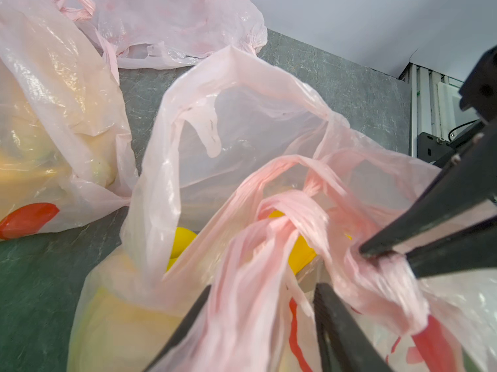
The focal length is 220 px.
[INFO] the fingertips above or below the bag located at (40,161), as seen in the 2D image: below
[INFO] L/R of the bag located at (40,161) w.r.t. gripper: left
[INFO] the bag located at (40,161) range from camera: 0.204 m
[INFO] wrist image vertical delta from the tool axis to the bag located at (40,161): up 0.004 m
